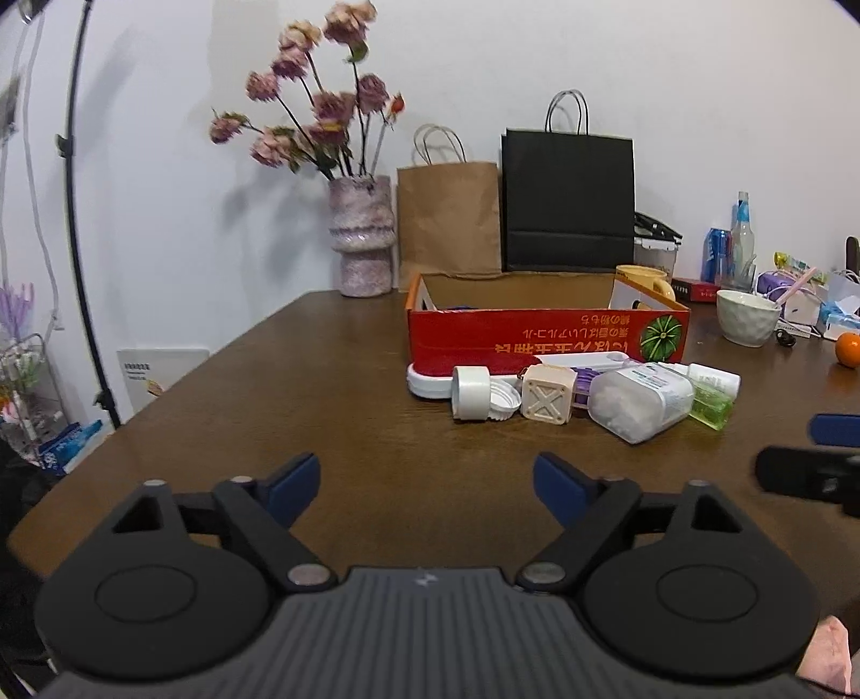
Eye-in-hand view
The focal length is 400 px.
**Question:** Explaining to a person looking back at the camera: is the green bottle near <712, 409> on their left or right relative to the white roll?
A) right B) left
**Answer:** B) left

**Question:** Sliding the black bag near <567, 205> straight sideways out of the frame, which way is the shorter trip, right or left?
A) left B) right
**Answer:** B) right

**Question:** Explaining to a person looking back at the camera: is the green bottle near <712, 409> on their right or left relative to the white roll?
A) right B) left
**Answer:** B) left

